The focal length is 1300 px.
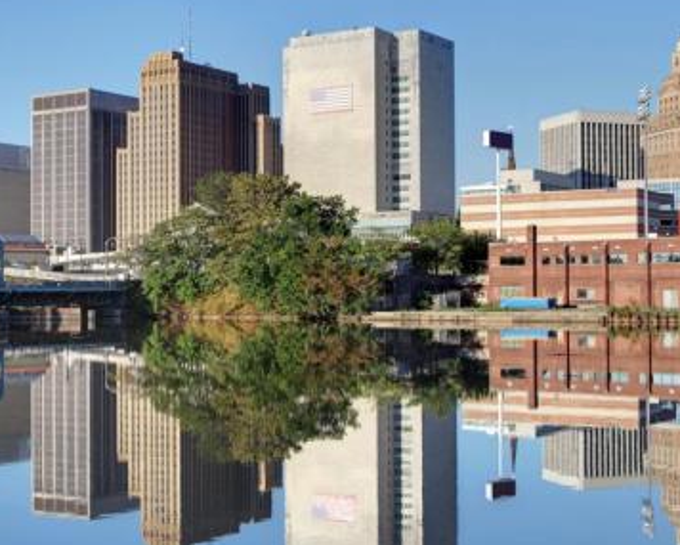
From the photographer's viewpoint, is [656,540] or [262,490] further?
[262,490]

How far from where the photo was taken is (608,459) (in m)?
31.9

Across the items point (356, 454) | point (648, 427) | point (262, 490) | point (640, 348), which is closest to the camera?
point (262, 490)

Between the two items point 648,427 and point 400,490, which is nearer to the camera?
point 400,490

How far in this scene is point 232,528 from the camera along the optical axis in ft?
77.4

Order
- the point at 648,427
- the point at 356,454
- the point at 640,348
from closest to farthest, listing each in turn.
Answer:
the point at 356,454, the point at 648,427, the point at 640,348

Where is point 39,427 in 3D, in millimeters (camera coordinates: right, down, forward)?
(-9724, 5002, 42061)

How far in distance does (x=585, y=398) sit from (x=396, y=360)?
69.5ft

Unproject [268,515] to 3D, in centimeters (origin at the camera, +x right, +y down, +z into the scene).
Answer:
(-137, 463, 2483)

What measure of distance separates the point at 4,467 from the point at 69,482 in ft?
12.8

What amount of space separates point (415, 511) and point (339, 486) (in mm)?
2864

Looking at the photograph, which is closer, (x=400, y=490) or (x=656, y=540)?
(x=656, y=540)

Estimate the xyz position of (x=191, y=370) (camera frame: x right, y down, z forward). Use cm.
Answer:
(-722, 475, 6347)

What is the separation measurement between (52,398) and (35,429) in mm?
10648

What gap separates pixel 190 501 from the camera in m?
26.0

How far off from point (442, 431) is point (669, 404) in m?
11.3

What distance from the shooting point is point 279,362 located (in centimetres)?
6672

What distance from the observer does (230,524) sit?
23938 mm

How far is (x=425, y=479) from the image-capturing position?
96.0 ft

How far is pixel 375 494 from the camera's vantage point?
88.7 ft

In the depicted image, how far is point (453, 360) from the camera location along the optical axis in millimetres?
69783

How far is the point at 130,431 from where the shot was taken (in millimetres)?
39000

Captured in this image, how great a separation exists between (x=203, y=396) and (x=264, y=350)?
95.3 feet
